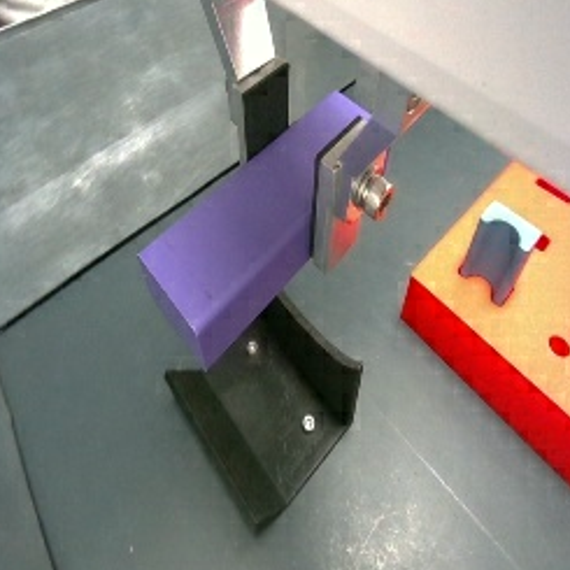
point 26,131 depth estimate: 38.4 cm
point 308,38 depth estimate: 54.1 cm
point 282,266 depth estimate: 13.8 cm
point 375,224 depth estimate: 42.7 cm
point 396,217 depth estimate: 43.1 cm
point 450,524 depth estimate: 27.1 cm
